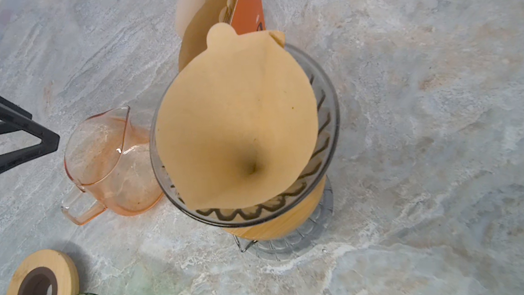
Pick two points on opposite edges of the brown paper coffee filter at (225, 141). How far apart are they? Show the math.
Physical span ≈ 9.7 cm
Opposite edges: (184, 202), (288, 53)
Apparent span = sqrt((288 - 184)^2 + (202 - 53)^2) = 182 px
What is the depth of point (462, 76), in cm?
31.1
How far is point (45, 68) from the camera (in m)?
0.524
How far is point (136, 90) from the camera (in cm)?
44.5
